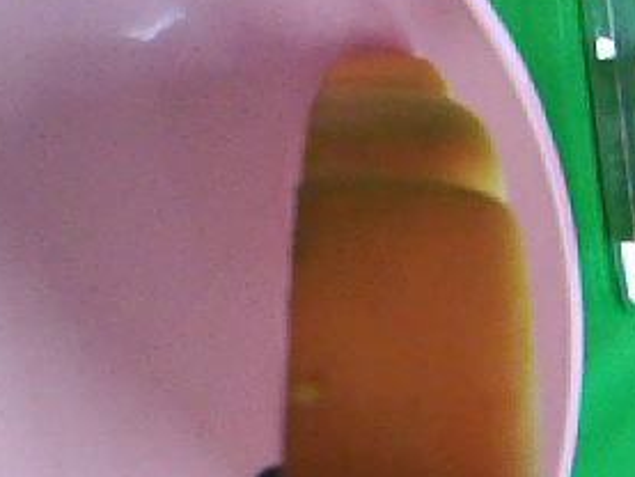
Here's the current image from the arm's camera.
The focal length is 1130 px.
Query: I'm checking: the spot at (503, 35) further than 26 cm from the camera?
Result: No
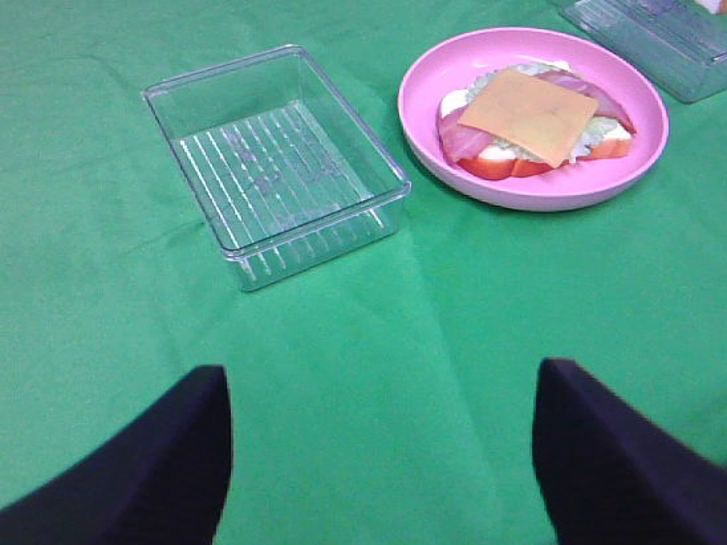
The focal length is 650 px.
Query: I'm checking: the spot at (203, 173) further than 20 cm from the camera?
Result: Yes
